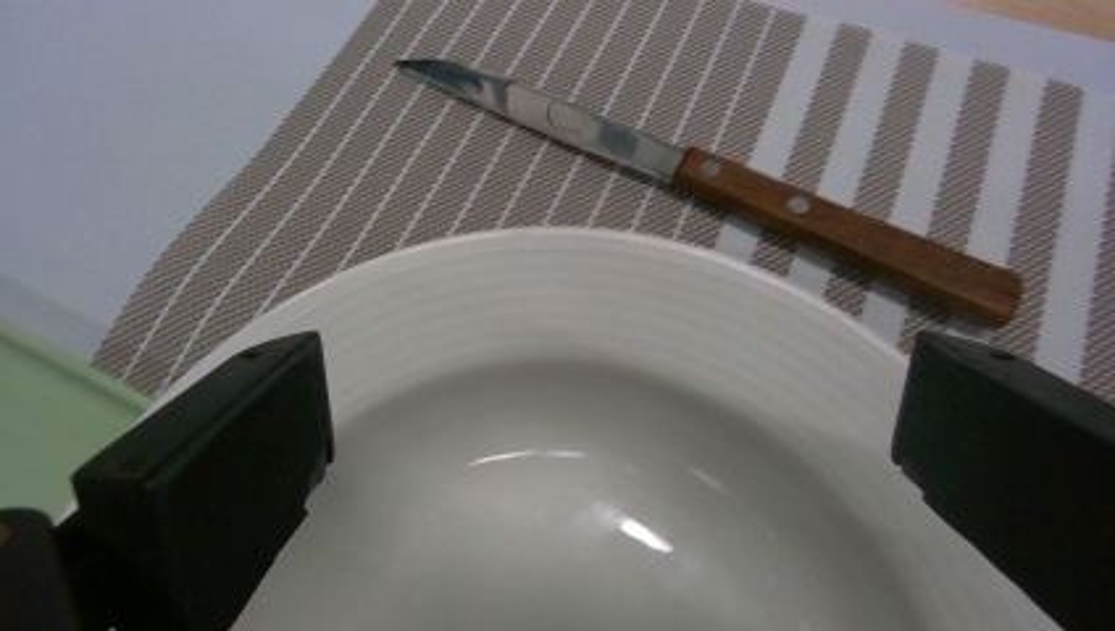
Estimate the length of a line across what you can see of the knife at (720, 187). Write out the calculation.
Real size: about 20.2 cm
Endpoints: (401, 61), (1017, 305)
Size in pixels = sqrt((1017 - 401)^2 + (305 - 61)^2) = 663 px
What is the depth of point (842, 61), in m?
0.195
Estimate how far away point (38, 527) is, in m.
0.050
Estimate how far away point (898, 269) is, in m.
0.154
